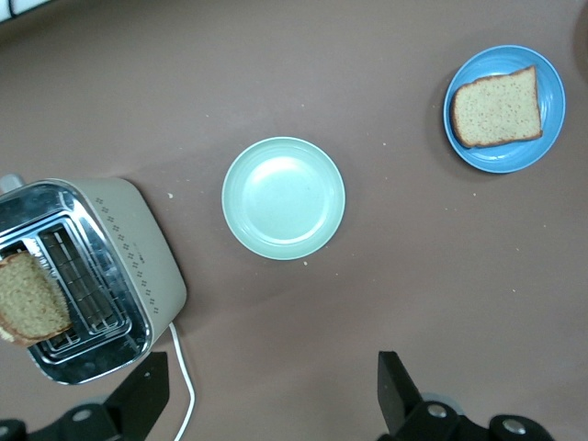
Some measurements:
<question>From the camera's view, which of left or right makes the statement 'the toaster at (90, 230) lies to the ___ of the bread slice at (494, 109)' true?</question>
<answer>left</answer>
<question>For a viewer looking at a mirror reflection of this photo, which item sits on the left-hand side, the bread slice at (494, 109) or the toaster at (90, 230)?</question>
<answer>the bread slice</answer>
<question>Scanning the photo from its right edge to its left, does the centre come after or before the blue plate at (507, 158)?</question>
<answer>after</answer>
